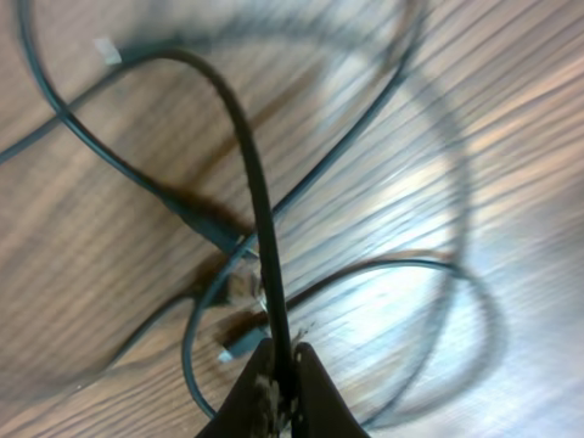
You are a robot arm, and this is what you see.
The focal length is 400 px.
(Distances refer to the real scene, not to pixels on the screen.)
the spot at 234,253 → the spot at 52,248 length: 0.085 m.
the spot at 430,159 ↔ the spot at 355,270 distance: 0.063 m.
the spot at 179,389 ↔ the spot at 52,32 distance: 0.183 m.
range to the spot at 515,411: 0.240 m.
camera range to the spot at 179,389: 0.218 m.
